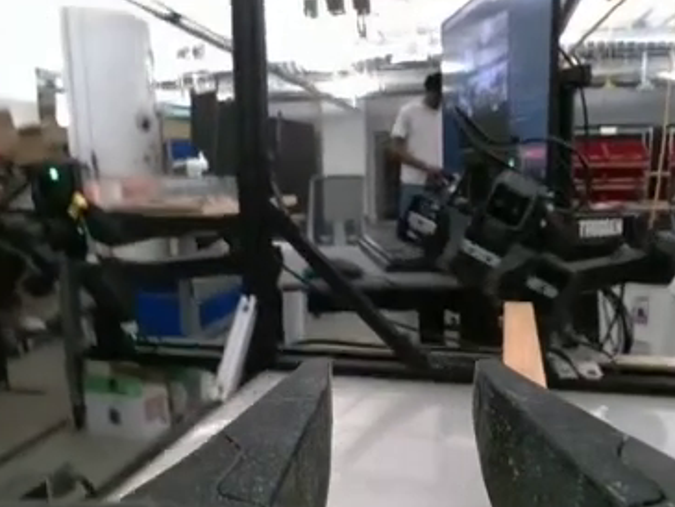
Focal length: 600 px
(1) I want to know how far the surface at <404, 58> is from the surface at <311, 126>. Answer in m.
Solution: The 3D distance between the surface at <404, 58> and the surface at <311, 126> comes to 0.83 metres.
(2) What is the Euclidean distance between the surface at <174, 198> and the surface at <219, 402> in m?
Solution: A string stretched from the surface at <174, 198> to the surface at <219, 402> would measure 1.74 metres.
(3) Please tell me the depth of the surface at <311, 126> as seen from the camera. Answer in m.
Solution: In this image, the depth of the surface at <311, 126> is roughly 4.37 metres.
(4) what's the real distance the surface at <659, 147> to the surface at <429, 504>
Answer in m.
Solution: Going straight from the surface at <659, 147> to the surface at <429, 504> covers 5.11 metres.
(5) How far is the surface at <219, 402> from where the picture was taken in m?
Solution: The depth of the surface at <219, 402> is 0.75 metres.
(6) Which is the more faraway one, the surface at <174, 198> or the surface at <404, 58>?
Solution: Out of the surface at <174, 198> and the surface at <404, 58>, the one further from the camera is the surface at <404, 58>.
